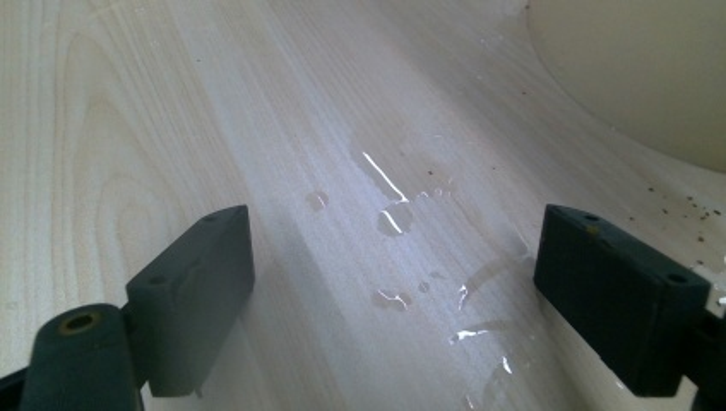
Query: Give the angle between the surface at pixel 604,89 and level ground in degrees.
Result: 87
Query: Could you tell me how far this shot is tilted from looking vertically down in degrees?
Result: 29
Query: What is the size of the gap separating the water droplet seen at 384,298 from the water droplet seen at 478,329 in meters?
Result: 0.013
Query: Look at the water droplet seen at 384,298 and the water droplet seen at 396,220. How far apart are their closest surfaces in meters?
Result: 0.017
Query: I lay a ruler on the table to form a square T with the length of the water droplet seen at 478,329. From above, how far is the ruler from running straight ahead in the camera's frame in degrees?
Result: 13
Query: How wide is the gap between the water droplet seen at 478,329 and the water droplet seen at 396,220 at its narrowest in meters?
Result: 0.031
